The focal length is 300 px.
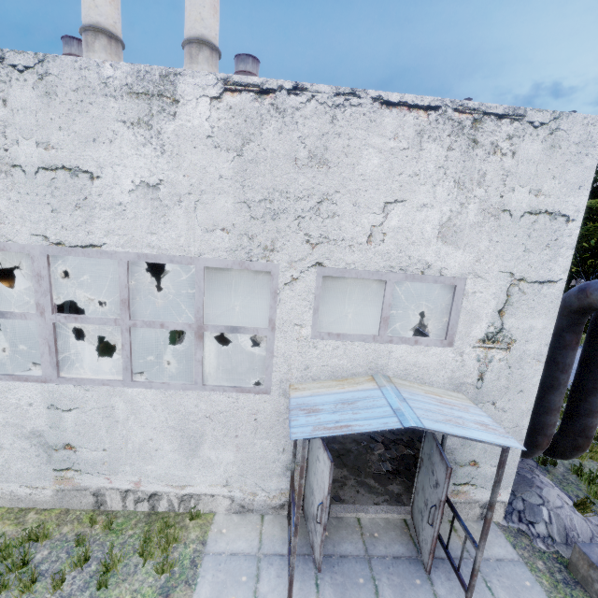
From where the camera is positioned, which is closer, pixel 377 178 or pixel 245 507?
pixel 377 178

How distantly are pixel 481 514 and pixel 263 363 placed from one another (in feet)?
29.0

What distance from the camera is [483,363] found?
5711 mm

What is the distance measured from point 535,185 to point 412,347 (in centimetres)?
344

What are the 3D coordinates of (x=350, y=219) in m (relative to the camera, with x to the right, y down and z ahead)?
(0.88, -1.35, 5.05)

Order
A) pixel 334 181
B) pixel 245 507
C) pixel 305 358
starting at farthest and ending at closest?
1. pixel 245 507
2. pixel 305 358
3. pixel 334 181

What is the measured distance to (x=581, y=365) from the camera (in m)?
6.64

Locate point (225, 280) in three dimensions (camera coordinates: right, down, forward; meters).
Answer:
(-5.73, -1.42, 23.36)

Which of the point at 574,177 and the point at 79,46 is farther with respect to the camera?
the point at 79,46

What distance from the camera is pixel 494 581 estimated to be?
17.4 ft

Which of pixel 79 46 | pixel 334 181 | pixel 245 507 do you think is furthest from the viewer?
pixel 79 46

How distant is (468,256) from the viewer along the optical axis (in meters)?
5.27

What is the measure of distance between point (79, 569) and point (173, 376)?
6.77 meters

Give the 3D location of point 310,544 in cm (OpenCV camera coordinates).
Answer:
(22, 466, 568)

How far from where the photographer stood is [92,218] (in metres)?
4.88

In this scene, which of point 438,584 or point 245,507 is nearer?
point 438,584

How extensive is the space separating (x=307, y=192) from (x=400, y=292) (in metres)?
20.8

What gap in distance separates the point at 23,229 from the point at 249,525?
673cm

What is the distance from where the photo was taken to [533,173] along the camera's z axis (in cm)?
502

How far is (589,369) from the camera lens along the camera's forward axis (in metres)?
6.50

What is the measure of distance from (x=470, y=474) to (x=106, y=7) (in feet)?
105

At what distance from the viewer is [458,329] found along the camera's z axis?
218 inches

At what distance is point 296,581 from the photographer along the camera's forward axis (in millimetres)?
5043
